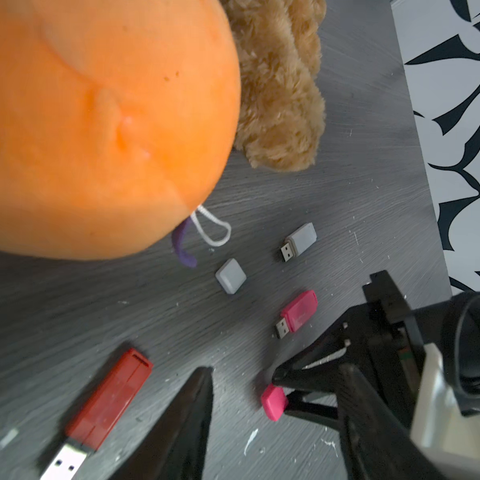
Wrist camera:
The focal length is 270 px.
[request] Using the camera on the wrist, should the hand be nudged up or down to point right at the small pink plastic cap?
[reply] down
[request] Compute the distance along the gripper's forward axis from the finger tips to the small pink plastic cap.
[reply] 5.5 cm
